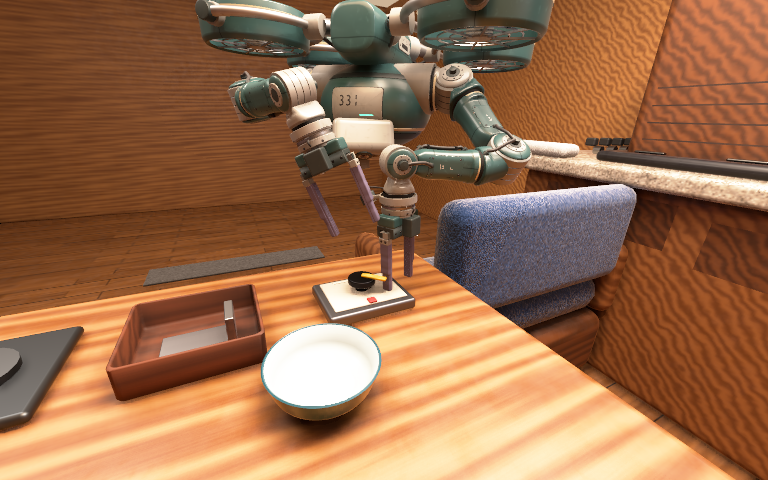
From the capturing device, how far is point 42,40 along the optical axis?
2.762 metres

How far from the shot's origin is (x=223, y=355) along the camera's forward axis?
42.9 cm

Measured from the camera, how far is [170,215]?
135.78 inches

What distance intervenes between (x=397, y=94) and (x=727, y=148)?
3.740 feet

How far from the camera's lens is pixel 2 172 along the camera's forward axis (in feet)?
9.590

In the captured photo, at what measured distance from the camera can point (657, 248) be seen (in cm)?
118.1

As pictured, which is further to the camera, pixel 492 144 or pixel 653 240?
pixel 653 240

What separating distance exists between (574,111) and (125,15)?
12.930ft

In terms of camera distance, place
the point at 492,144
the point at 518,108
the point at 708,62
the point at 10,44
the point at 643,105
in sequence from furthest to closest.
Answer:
the point at 10,44 > the point at 518,108 > the point at 643,105 > the point at 708,62 > the point at 492,144

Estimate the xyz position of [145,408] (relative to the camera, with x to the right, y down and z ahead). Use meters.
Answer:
(-0.291, 0.206, 0.386)

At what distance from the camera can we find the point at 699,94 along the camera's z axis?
1.075 meters

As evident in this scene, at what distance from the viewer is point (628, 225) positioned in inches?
47.32

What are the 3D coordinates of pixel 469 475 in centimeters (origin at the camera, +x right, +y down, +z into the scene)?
(8.8, 24.2, 32.5)

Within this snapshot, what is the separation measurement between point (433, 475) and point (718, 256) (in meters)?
1.276

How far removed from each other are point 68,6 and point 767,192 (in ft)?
15.309

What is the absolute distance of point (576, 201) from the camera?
3.315 feet

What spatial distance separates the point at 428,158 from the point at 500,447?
42.3 centimetres

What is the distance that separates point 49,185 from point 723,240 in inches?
191.57

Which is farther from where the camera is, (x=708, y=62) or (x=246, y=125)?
(x=246, y=125)

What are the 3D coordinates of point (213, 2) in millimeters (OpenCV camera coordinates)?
(-329, -458, 609)

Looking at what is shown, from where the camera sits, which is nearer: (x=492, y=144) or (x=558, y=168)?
(x=492, y=144)

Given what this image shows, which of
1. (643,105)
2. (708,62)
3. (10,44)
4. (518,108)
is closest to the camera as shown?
(708,62)

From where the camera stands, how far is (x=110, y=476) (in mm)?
313
